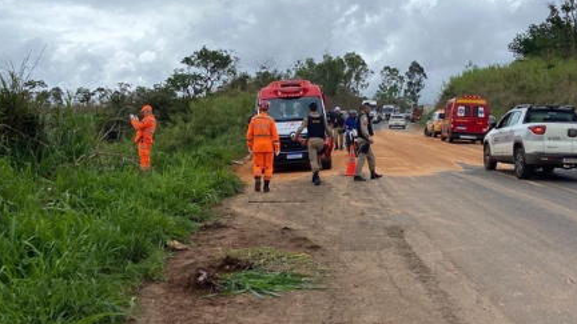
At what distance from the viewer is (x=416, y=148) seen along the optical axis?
2841 cm

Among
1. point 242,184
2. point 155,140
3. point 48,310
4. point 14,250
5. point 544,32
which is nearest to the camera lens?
point 48,310

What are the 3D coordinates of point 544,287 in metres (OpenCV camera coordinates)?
(2.26, 1.11, 6.04)

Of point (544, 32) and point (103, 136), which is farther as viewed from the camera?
point (544, 32)

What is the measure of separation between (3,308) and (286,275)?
251 cm

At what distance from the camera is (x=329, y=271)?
6825 mm

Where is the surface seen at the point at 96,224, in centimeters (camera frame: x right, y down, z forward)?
(-188, 62, 712)

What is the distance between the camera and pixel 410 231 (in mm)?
8927

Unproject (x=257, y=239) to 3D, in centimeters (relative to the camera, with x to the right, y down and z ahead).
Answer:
(-36, 92, 841)

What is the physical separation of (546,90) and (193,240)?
3772 cm

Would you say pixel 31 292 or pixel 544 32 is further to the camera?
pixel 544 32

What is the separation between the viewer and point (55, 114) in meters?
10.4

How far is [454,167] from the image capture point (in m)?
19.4

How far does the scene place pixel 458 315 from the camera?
5.30 metres

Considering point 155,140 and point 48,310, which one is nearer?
point 48,310

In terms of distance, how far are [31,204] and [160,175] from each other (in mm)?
5256

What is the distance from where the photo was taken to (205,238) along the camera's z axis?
8.66m

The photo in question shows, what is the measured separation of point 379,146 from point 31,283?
85.6ft

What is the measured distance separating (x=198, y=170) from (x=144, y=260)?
701 centimetres

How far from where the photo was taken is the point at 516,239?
27.1ft

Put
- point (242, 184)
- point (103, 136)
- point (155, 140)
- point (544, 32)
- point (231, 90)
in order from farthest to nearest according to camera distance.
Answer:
point (544, 32), point (231, 90), point (155, 140), point (242, 184), point (103, 136)

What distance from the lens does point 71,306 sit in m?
5.11

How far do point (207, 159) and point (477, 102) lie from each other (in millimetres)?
19388
